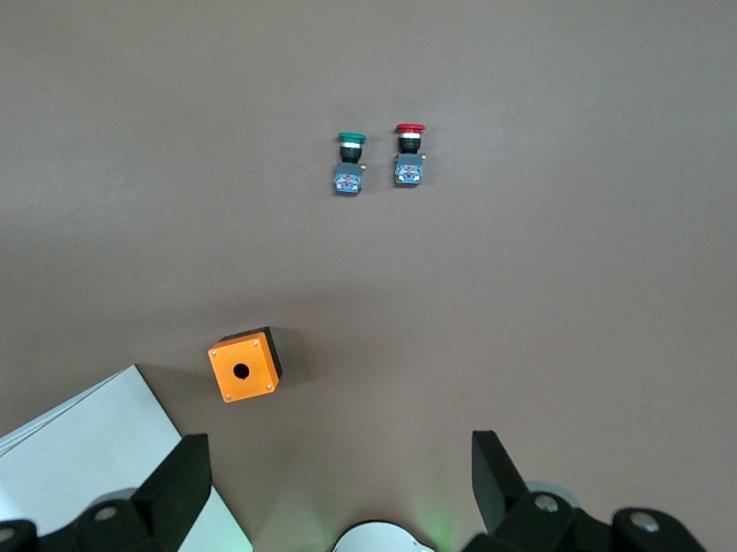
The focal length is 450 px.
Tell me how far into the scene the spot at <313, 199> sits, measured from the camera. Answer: 24 inches
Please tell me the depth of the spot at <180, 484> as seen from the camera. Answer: 5 inches
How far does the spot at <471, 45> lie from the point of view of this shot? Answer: 23 inches
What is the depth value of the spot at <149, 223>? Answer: 25 inches
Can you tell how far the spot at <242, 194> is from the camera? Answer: 24 inches
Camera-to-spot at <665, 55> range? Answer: 23 inches
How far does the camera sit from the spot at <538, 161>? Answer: 24 inches
